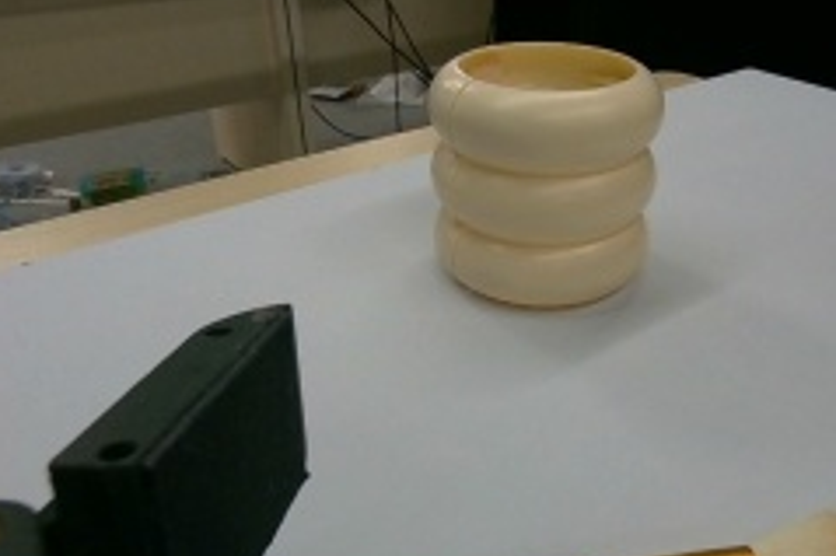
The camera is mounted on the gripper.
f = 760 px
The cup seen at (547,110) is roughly 4 in across.
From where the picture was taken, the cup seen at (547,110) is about 12 in away.
